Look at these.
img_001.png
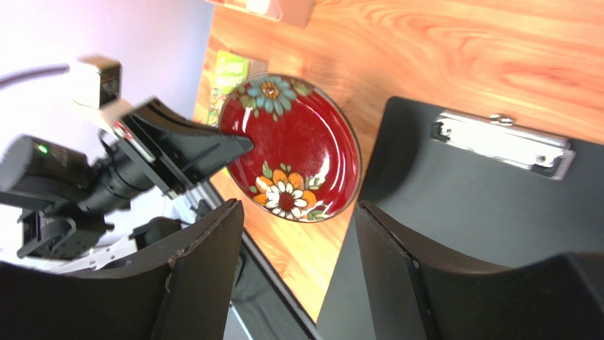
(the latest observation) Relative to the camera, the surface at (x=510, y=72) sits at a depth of 9 inches.
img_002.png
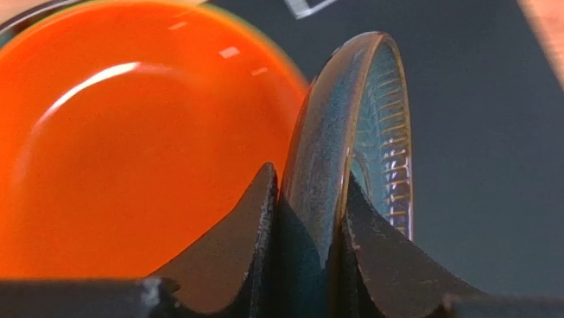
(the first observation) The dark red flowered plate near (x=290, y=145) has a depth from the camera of 12 inches.
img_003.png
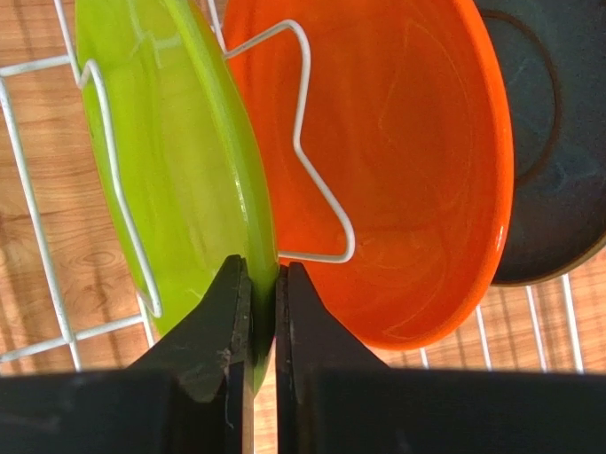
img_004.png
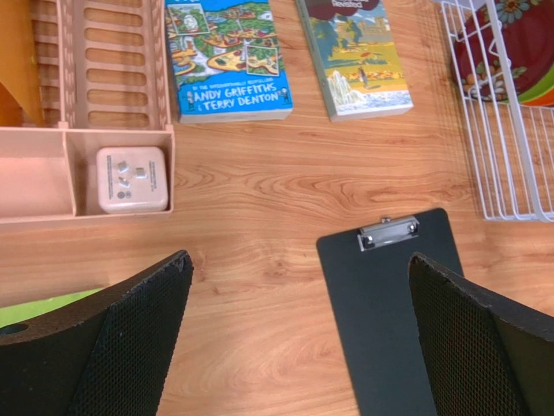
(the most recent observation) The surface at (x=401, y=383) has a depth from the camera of 18 inches.
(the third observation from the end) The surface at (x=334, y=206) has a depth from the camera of 4 inches.
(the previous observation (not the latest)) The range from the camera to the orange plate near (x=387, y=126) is 7 inches.
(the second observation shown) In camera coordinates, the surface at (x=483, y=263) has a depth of 13 inches.
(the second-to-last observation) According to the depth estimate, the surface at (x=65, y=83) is 9 inches from the camera.
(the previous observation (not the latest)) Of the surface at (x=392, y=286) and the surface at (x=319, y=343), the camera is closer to the surface at (x=319, y=343).
